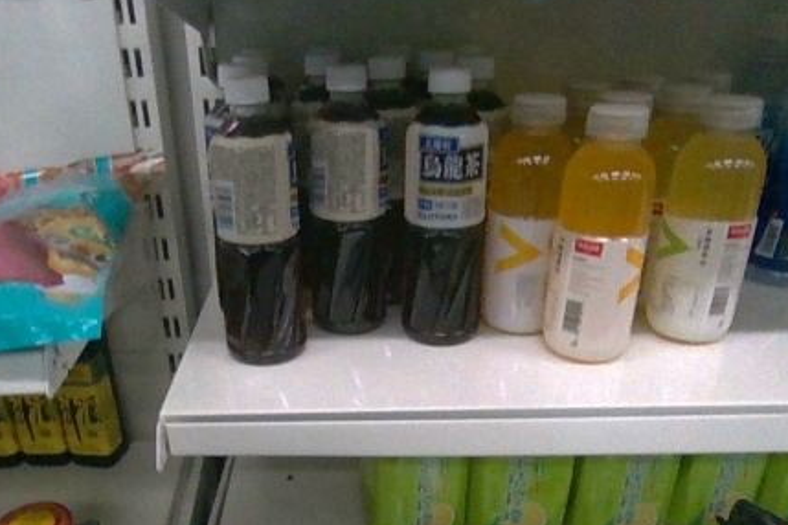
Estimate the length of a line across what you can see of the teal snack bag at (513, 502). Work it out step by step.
Actual span ~ 9.7 cm
Endpoints: (469, 502), (566, 502)
Apparent span = 566 - 469 = 97 px
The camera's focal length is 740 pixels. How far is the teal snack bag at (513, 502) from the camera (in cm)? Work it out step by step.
Distance = focal length * actual span / apparent span = 740 * 9.7 / 97 = 74.0 cm
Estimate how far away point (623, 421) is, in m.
0.52
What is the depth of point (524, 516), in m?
0.75
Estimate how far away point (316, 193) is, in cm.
58.2
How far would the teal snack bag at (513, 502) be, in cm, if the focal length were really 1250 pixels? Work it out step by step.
Distance = focal length * actual span / apparent span = 1250 * 9.7 / 97 = 125.0 cm
